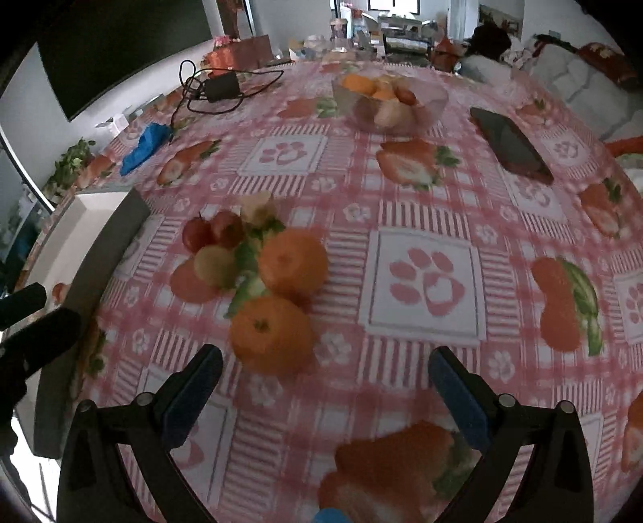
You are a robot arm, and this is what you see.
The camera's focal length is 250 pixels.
Would moving the blue cloth at 157,133 left or right bring it to the horizontal centre of the image?
(1) left (2) right
(2) right
For the blue cloth at 157,133 to reach the red fruit at 197,231, which vertical direction in the image does it need to move?
(1) down (2) up
(1) down
The blue cloth at 157,133 stays put while the red fruit at 197,231 is moved to it. Is that move closer to the camera or farther from the camera?
(1) closer (2) farther
(2) farther
To end up at the orange at 271,333, should the dark phone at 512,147 be nudged left or right?
(1) left (2) right
(1) left
